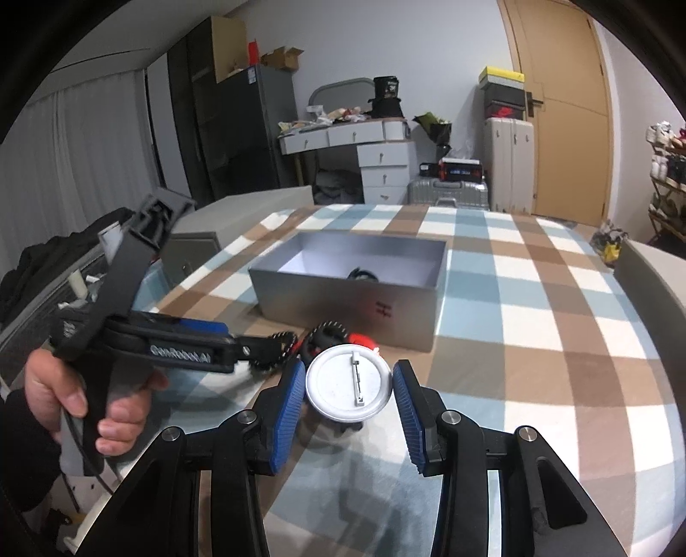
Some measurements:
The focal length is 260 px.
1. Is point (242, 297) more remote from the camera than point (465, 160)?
No.
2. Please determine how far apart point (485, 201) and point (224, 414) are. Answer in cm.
151.5 centimetres.
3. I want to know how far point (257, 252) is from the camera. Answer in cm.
45.9 centimetres.
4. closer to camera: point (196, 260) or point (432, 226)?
Point (432, 226).
